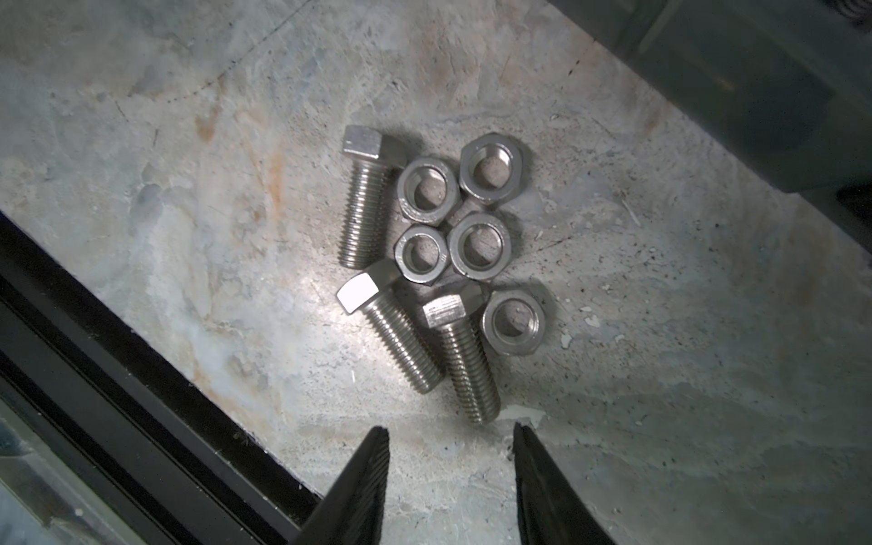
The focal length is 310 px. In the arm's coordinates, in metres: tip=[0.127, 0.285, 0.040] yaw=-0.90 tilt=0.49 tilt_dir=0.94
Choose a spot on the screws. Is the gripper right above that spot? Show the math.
Screws: pixel (465, 359)
Where the gripper would land: (456, 395)
Error right in the picture ≈ 0.005 m
Error up in the picture ≈ 0.018 m
Picture right, in the arm's axes = (cos(yaw), sin(yaw)) = (cos(-0.90), sin(-0.90)) = (0.622, -0.783)
Picture up, in the arm's axes = (-sin(yaw), cos(yaw)) = (0.783, 0.622)
Move = error right * picture right + error up * picture up = 0.005 * (0.622, -0.783) + 0.018 * (0.783, 0.622) = (0.017, 0.007) m
New position = tip + move = (0.127, 0.285) + (0.017, 0.007) = (0.144, 0.292) m
Distance to move = sqrt(0.017^2 + 0.007^2) = 0.018 m
Lined up (within 0.02 m)? 0.018 < 0.02, so yes
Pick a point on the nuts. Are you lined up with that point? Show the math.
Nuts: pixel (479, 245)
Where the gripper would land: (456, 395)
Error right in the picture ≈ 0.010 m
Error up in the picture ≈ 0.058 m
Picture right, in the arm's axes = (cos(yaw), sin(yaw)) = (cos(-0.90), sin(-0.90)) = (0.622, -0.783)
Picture up, in the arm's axes = (-sin(yaw), cos(yaw)) = (0.783, 0.622)
Move = error right * picture right + error up * picture up = 0.010 * (0.622, -0.783) + 0.058 * (0.783, 0.622) = (0.052, 0.028) m
New position = tip + move = (0.127, 0.285) + (0.052, 0.028) = (0.179, 0.313) m
Distance to move = sqrt(0.052^2 + 0.028^2) = 0.059 m
Lined up (within 0.02 m)? 0.059 >= 0.02, so no
